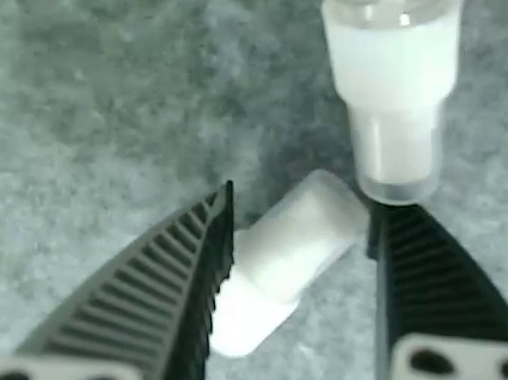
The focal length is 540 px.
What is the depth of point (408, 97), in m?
0.10
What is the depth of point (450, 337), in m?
0.08
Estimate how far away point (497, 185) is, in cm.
13.1
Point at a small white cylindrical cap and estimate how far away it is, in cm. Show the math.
Position in the image: (280, 268)
Edges: (241, 229), (303, 290)
Size in pixels = √((303 - 241)² + (290 - 229)²) = 87 px
Actual size ≈ 2.2 cm
Distance = focal length × actual size / size in pixels = 540 × 2.2 / 87 = 13.7 cm
